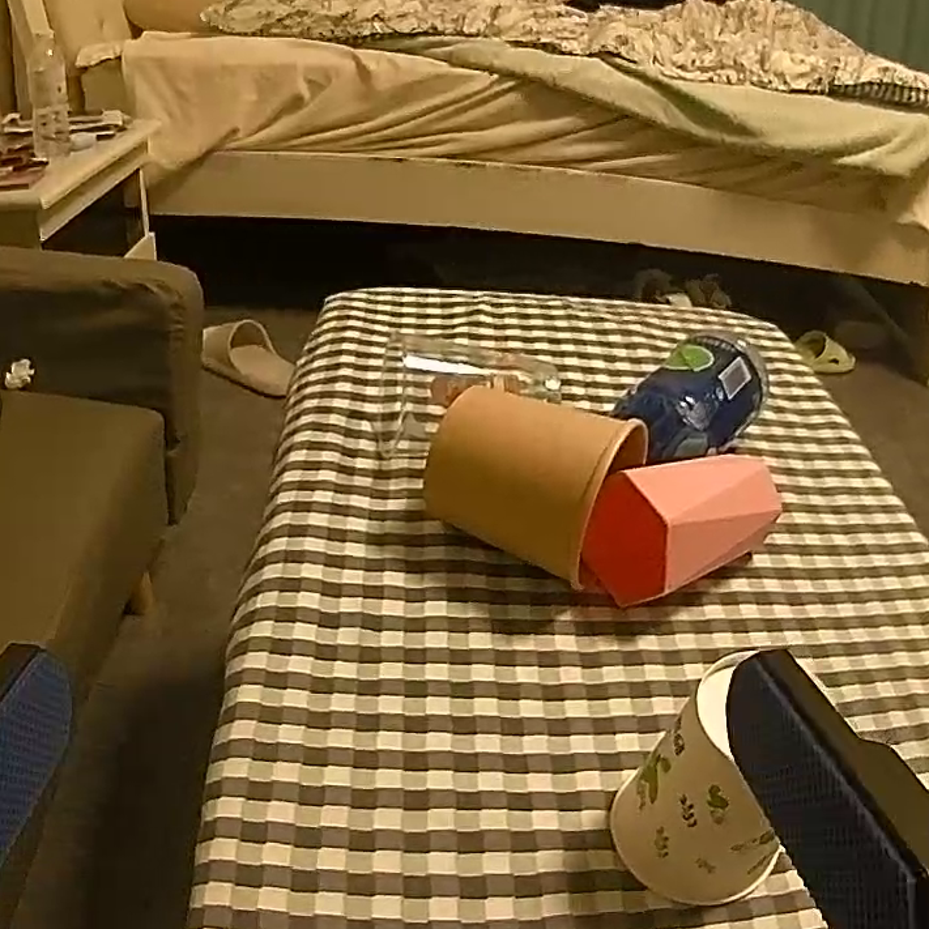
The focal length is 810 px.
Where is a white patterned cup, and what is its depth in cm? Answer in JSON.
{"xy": [690, 831], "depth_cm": 23.4}
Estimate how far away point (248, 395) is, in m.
1.446
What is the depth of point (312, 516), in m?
0.419
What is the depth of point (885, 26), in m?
2.469
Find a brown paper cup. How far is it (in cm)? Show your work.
Position in the image: (516, 471)
Edges: (492, 542), (560, 404)
Apparent size = √((560 - 492)² + (542 - 404)²) = 154 px
Real size ≈ 7.3 cm
Depth = focal length · real size / apparent size = 810 · 7.3 / 154 = 38.4 cm
